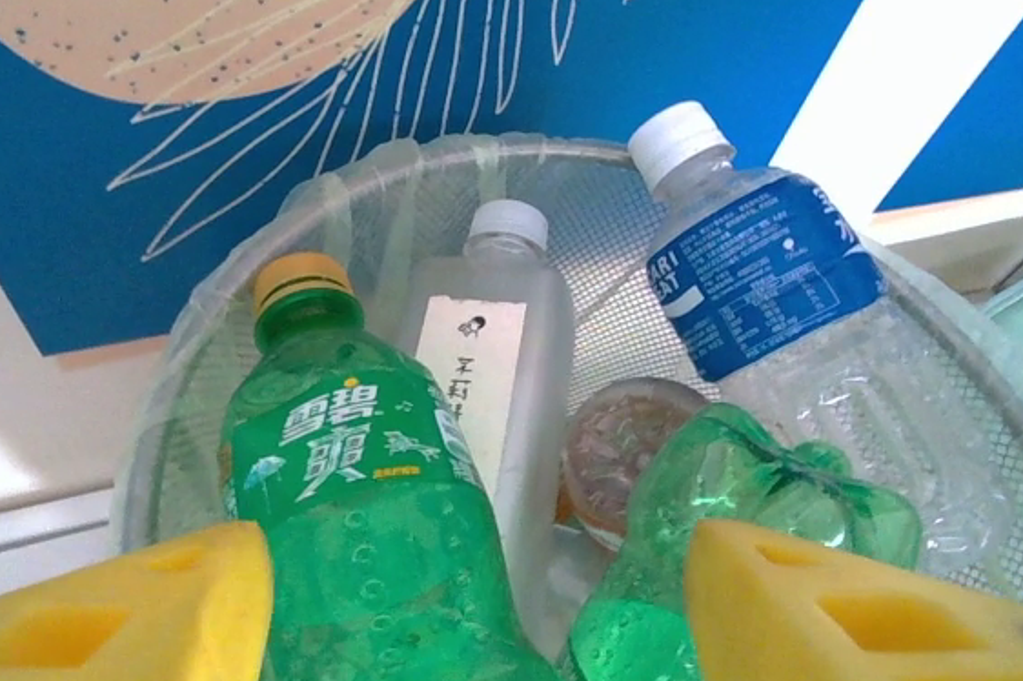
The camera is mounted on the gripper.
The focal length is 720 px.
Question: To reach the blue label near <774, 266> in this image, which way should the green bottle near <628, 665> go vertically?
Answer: up

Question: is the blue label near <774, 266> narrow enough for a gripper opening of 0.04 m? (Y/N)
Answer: N

